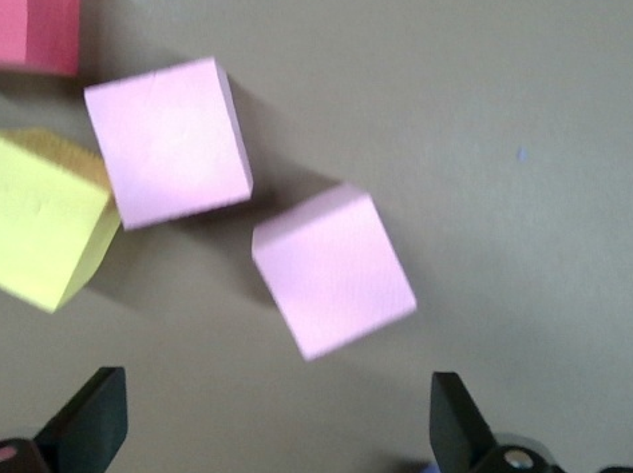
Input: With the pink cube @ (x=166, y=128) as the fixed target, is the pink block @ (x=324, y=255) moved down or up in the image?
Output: up
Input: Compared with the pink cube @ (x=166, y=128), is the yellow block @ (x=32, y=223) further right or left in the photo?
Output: left
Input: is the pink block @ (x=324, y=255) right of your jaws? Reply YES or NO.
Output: YES
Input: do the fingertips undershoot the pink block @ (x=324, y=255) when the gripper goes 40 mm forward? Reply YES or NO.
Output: YES
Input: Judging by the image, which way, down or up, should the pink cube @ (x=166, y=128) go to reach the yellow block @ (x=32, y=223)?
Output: down
